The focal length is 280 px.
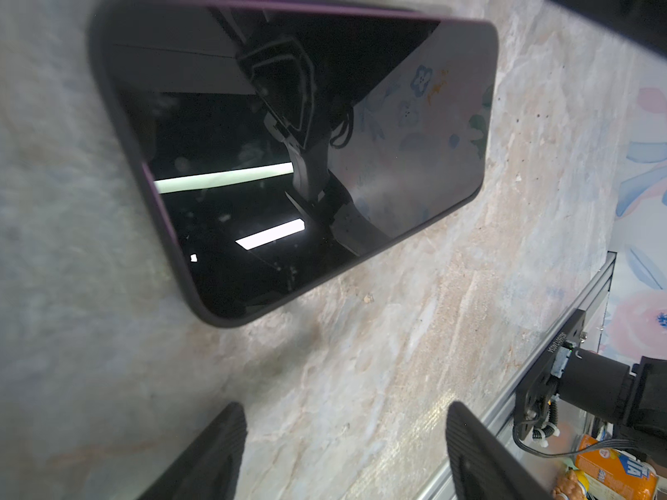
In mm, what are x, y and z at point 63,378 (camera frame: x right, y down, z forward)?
(-65, 29, 69)

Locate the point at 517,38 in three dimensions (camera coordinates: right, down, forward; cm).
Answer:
(10.9, -11.7, 16.4)

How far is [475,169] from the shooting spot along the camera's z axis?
5.99 inches

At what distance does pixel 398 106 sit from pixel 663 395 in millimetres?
359

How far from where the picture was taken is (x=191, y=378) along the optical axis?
87mm

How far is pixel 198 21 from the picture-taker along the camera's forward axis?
6.5 centimetres

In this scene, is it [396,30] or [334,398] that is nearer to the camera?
[396,30]

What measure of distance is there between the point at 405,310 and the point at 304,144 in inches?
3.77

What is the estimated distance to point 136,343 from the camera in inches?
3.01

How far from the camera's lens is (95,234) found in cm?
6.8

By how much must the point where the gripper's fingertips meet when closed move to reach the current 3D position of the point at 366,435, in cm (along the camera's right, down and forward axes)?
(1.4, 3.7, 4.9)

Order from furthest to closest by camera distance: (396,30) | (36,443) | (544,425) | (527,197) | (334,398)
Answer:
1. (544,425)
2. (527,197)
3. (334,398)
4. (396,30)
5. (36,443)

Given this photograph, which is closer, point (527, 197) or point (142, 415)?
point (142, 415)

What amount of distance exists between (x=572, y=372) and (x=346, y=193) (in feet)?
1.205

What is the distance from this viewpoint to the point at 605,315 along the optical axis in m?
0.520

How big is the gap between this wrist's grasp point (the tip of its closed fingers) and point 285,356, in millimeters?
29

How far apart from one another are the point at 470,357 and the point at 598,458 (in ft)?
1.967

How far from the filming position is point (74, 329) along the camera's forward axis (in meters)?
0.069

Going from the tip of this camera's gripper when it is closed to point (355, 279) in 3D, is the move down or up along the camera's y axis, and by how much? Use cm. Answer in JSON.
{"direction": "up", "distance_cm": 4.1}

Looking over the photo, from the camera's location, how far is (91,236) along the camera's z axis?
2.68 inches

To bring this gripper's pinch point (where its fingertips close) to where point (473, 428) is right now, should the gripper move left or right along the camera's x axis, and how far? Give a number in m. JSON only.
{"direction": "right", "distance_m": 0.036}

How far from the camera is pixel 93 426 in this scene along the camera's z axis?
74 millimetres

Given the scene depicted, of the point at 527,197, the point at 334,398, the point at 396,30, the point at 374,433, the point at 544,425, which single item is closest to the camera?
the point at 396,30

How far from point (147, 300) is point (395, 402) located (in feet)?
0.433

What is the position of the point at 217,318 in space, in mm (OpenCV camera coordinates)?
(-31, 18, 78)

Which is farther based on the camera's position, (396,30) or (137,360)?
(396,30)

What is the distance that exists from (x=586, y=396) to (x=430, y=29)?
1.243ft
